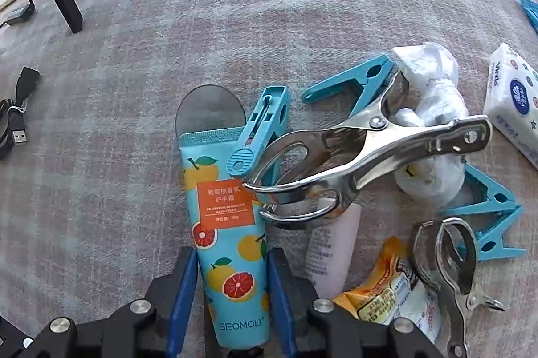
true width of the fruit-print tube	3.1 centimeters.
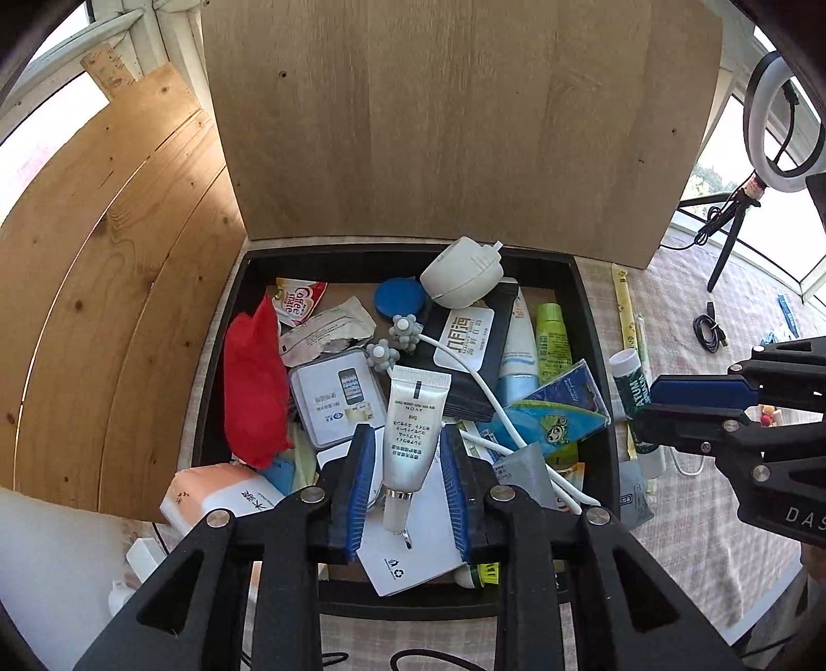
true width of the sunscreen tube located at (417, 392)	2.0 centimeters.
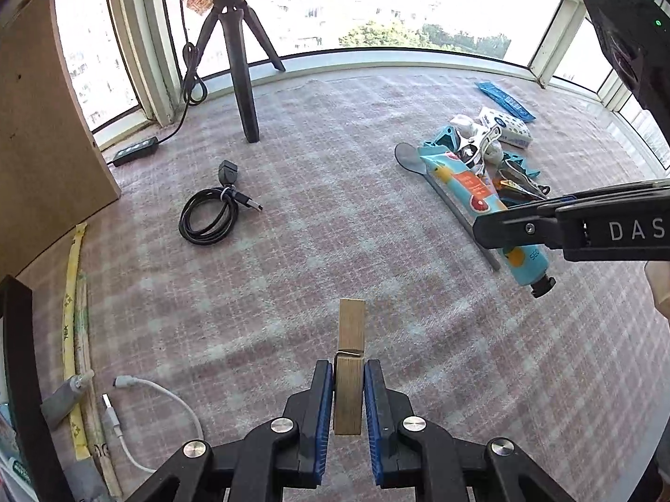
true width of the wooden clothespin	1.2 centimeters.
